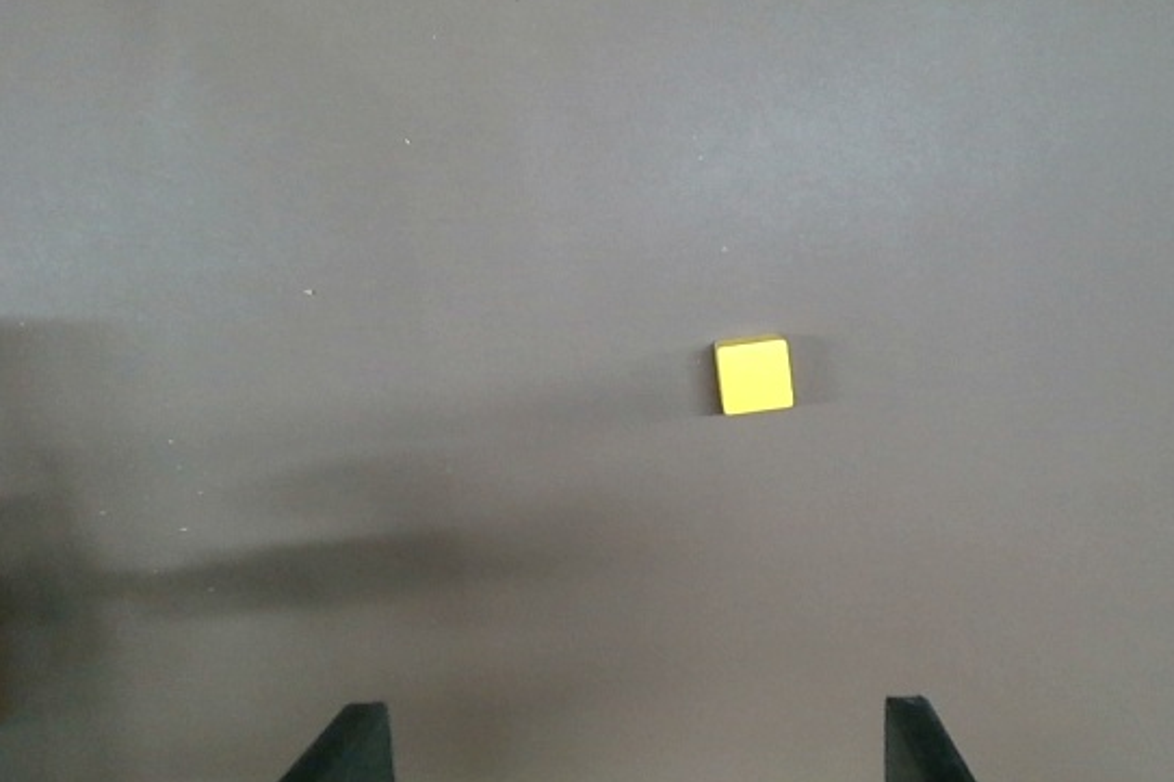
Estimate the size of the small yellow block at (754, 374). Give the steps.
Actual size: about 5.2 cm
Edges: (750, 339), (759, 410)
Size in the image = sqrt((759 - 750)^2 + (410 - 339)^2) = 72 px
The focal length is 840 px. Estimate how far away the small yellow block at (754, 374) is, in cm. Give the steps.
Depth = focal length * actual size / size in the image = 840 * 5.2 / 72 = 60.7 cm
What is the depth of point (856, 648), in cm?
68.8
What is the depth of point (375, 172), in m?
0.615
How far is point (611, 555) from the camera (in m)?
0.671
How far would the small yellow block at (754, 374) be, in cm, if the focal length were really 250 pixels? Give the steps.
Depth = focal length * actual size / size in the image = 250 * 5.2 / 72 = 18.1 cm
